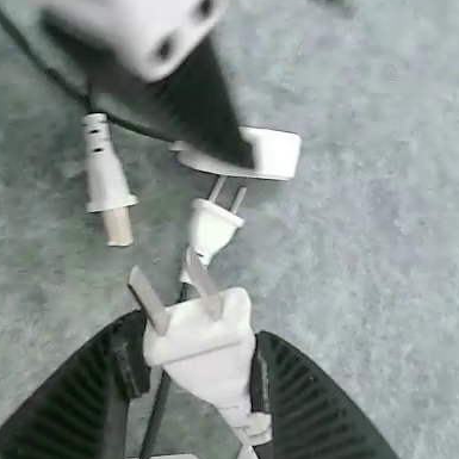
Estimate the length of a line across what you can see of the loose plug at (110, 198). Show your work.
True span ≈ 5.5 cm
Opposite edges: (107, 119), (113, 244)
Span in the image = sqrt((113 - 107)^2 + (244 - 119)^2) = 125 px
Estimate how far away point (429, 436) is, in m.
0.34
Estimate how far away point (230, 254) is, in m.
0.26
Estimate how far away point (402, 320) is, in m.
0.32
